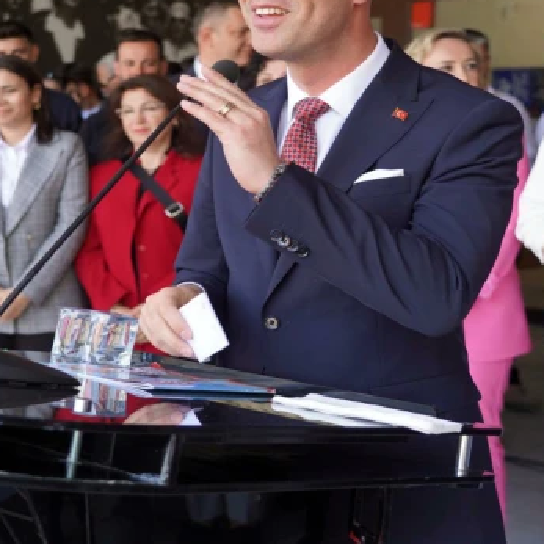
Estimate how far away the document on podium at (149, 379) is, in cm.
166.3
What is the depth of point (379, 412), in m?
1.451
